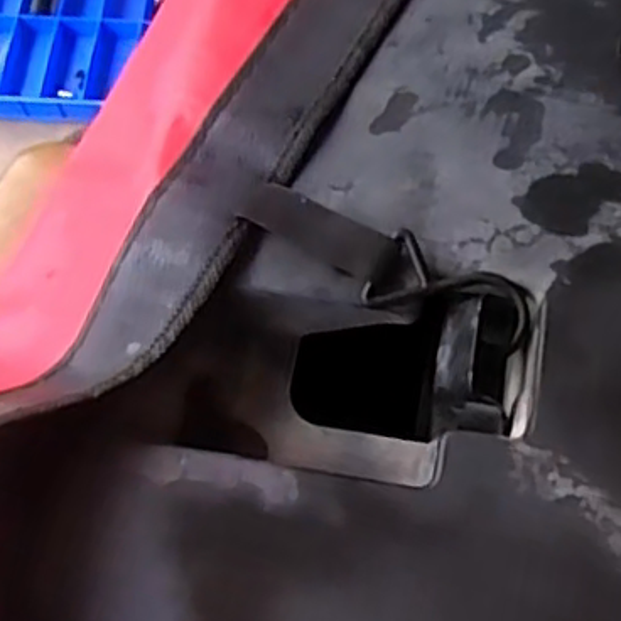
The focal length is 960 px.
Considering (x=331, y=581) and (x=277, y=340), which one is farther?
(x=277, y=340)

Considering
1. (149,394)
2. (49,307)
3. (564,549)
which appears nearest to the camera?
(564,549)

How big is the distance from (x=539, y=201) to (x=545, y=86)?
46 mm

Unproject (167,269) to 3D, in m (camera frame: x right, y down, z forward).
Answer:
(-0.048, -0.014, 0.321)

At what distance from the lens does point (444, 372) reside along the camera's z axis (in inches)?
11.82

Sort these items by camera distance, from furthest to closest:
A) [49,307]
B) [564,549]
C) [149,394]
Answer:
[49,307] → [149,394] → [564,549]

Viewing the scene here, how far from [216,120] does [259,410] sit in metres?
0.105

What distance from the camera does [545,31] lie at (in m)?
0.343

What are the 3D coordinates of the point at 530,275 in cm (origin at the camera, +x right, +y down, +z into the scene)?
(7.0, -1.1, 30.7)

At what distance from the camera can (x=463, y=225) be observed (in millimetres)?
317

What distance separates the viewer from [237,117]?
1.123 feet

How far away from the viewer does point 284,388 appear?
1.116 ft

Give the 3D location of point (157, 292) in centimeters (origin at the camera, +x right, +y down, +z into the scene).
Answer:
(-5.1, -0.6, 31.8)

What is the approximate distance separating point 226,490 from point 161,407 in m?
0.041

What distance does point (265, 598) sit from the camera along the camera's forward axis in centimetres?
28.0

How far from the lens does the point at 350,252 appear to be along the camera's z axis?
31.1cm

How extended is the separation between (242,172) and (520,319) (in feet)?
0.349

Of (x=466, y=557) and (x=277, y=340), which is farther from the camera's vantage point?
(x=277, y=340)

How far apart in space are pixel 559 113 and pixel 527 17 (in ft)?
0.142

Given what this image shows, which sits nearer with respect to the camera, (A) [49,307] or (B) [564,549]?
(B) [564,549]

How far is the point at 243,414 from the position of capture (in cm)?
33.7

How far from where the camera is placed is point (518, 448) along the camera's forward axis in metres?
0.287

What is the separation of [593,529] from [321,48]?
0.189 m
